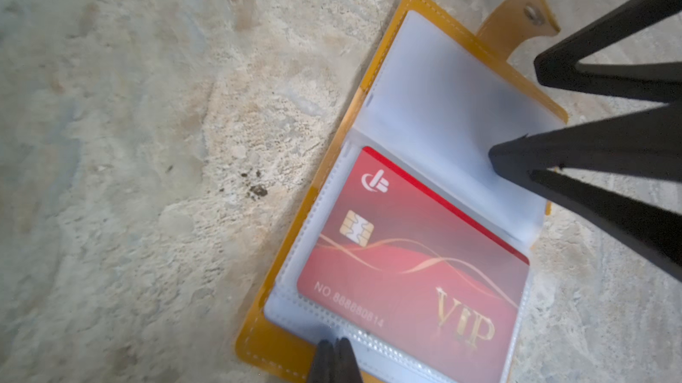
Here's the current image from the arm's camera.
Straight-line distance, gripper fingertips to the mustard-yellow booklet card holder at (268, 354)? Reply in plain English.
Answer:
It measures 2.0 centimeters.
